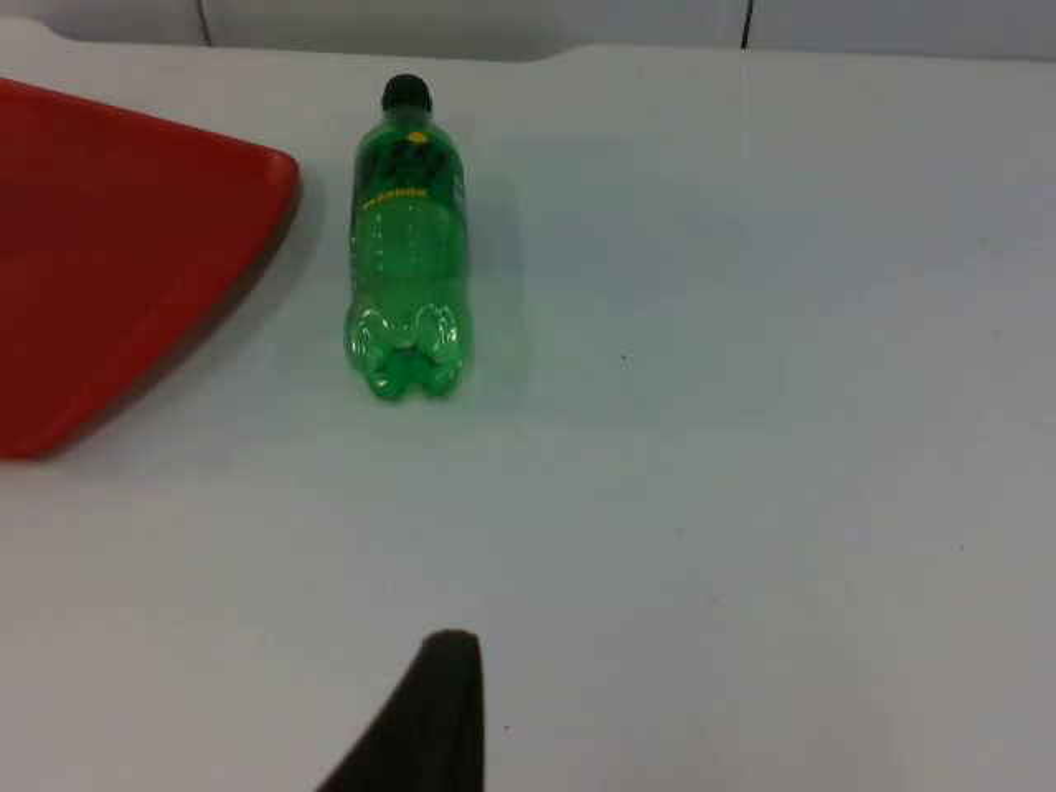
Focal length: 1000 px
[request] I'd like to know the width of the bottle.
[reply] 6.0 centimetres.
